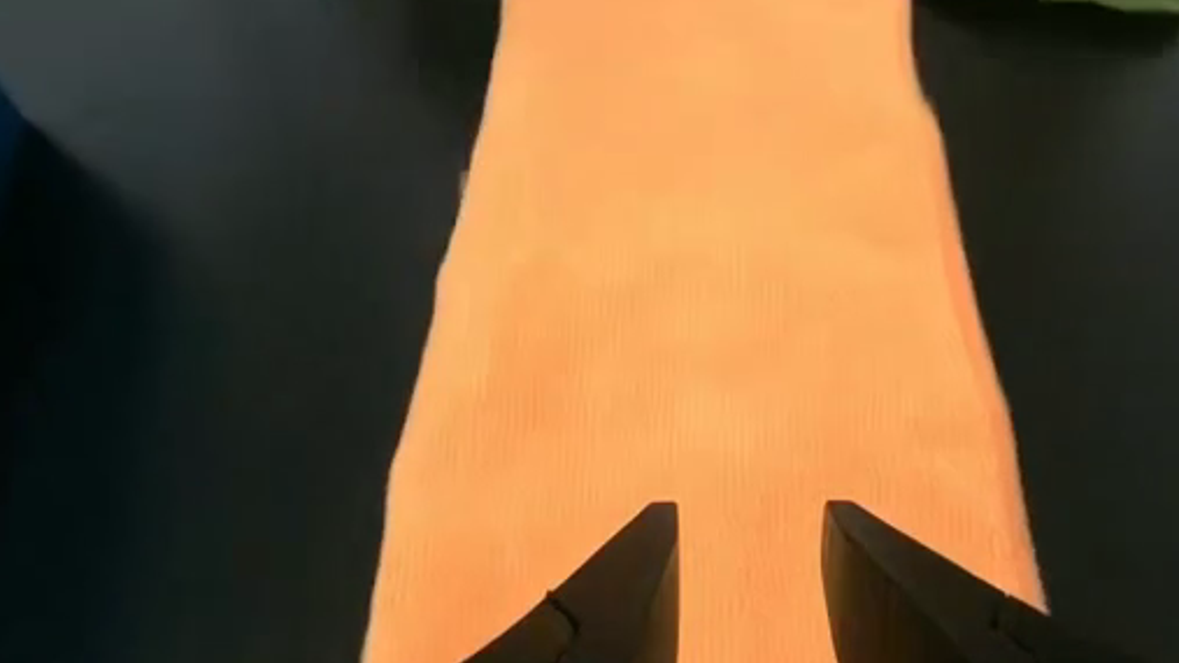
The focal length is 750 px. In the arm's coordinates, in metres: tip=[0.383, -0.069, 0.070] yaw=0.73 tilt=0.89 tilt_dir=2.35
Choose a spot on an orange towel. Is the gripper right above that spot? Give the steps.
Orange towel: pixel (703, 333)
Spot straight below the gripper: (749, 657)
Gap right in the image: about -0.009 m
Gap up in the image: about 0.090 m
Image right, in the arm's axes = (cos(yaw), sin(yaw)) = (cos(0.73), sin(0.73)) = (0.745, 0.667)
Image up, in the arm's axes = (-sin(yaw), cos(yaw)) = (-0.667, 0.745)
Move = gap right * image right + gap up * image up = -0.009 * (0.745, 0.667) + 0.090 * (-0.667, 0.745) = (-0.067, 0.061) m
Target = tip + move = (0.383, -0.069) + (-0.067, 0.061) = (0.316, -0.008) m
Length of the move = sqrt((-0.067)^2 + 0.061^2) = 0.091 m
Lined up (within 0.02 m)? 0.091 >= 0.02, so no
